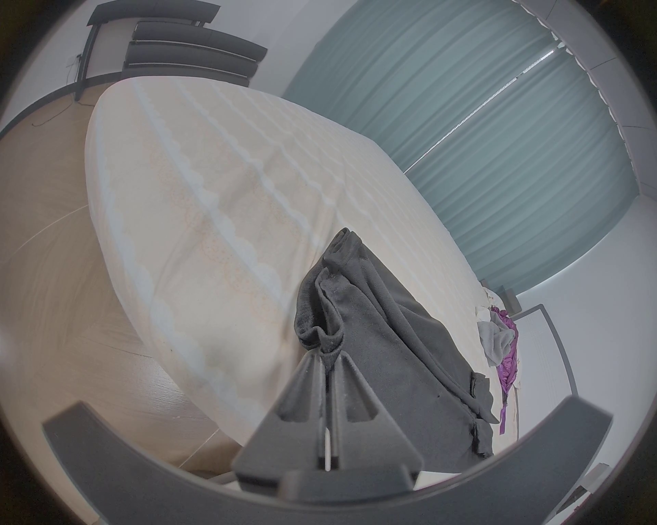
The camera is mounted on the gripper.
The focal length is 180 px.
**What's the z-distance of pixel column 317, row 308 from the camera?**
13.0 centimetres

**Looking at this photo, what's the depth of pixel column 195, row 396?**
7.1 centimetres

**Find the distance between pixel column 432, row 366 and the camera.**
19.4 centimetres

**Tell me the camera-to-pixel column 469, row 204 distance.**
127.6 centimetres

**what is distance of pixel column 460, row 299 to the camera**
47.9 centimetres

